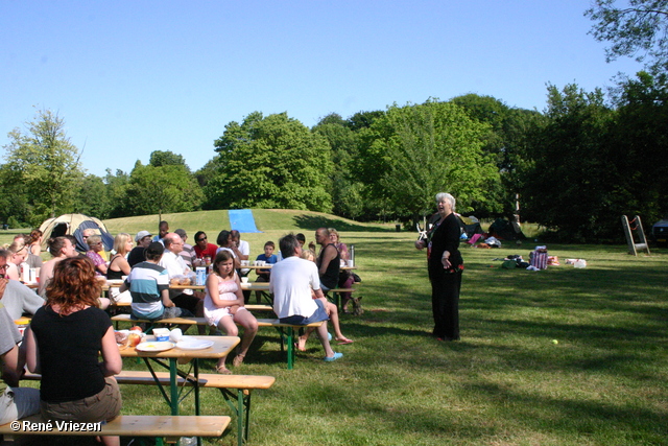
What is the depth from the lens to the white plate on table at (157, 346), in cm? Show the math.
Edge pixels: (135, 346), (174, 346)
Actual size across the line of sight: about 27.4 cm
Size in the image = 174 - 135 = 39 px
Focal length: about 560 px
Distance = focal length * actual size / size in the image = 560 * 27.4 / 39 = 393.4 cm
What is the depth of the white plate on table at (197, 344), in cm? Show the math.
Edge pixels: (176, 343), (214, 343)
Actual size across the line of sight: about 27.9 cm
Size in the image = 214 - 176 = 38 px
Distance = focal length * actual size / size in the image = 560 * 27.9 / 38 = 411.2 cm
